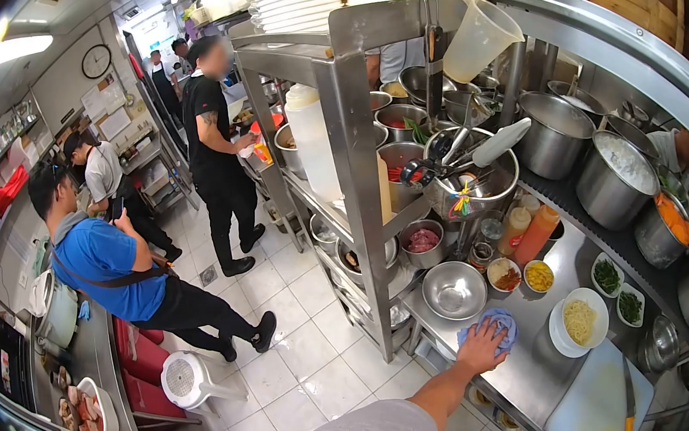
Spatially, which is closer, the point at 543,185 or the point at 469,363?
the point at 543,185

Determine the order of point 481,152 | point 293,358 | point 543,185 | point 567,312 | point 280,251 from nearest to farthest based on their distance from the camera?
1. point 481,152
2. point 543,185
3. point 567,312
4. point 293,358
5. point 280,251

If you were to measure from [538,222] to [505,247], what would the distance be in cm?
16.4

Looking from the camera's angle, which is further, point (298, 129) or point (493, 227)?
point (493, 227)

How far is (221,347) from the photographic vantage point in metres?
1.432

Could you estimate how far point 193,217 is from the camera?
2412 mm

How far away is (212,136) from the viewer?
3.704 feet

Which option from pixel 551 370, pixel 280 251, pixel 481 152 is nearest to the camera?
pixel 481 152

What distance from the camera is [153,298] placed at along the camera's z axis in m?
0.816

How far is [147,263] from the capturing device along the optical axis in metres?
0.732

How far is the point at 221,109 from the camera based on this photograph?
1.197 metres

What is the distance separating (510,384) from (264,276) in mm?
1667

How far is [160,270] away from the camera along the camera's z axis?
0.943 m

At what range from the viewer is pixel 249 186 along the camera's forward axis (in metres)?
1.617

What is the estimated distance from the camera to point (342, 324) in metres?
1.557

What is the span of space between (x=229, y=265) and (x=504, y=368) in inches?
71.66

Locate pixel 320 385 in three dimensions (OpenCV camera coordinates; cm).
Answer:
(-15.3, 97.2, 130.8)

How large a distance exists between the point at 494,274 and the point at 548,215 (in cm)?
24.0

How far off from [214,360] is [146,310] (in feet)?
2.651

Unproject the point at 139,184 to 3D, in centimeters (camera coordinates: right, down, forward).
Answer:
(-205.1, -32.5, 207.2)

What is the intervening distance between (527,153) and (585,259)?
0.597 m

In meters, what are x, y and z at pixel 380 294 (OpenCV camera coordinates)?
(0.080, 0.176, 0.574)

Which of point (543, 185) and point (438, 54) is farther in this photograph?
point (543, 185)
